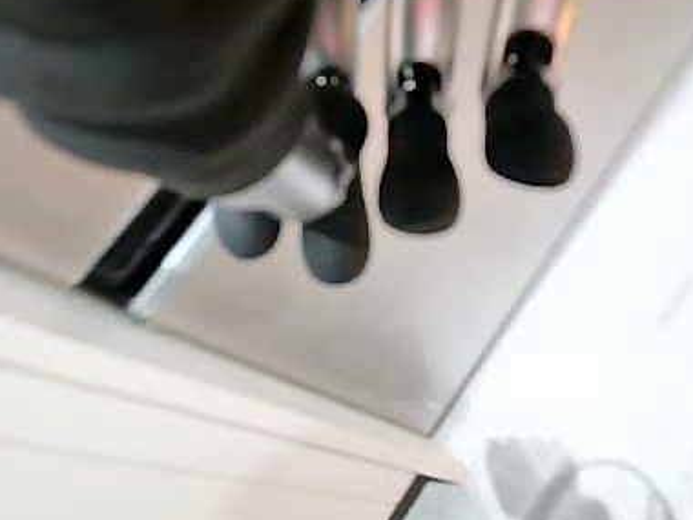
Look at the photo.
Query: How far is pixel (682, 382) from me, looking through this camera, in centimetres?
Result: 64.2 centimetres
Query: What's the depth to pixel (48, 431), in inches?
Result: 11.9 inches
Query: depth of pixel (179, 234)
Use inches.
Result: 13.6 inches
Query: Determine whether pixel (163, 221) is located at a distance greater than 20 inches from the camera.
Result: no
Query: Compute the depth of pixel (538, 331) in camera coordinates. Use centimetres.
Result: 74.3 centimetres
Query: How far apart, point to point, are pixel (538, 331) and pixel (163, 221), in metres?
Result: 0.549 metres
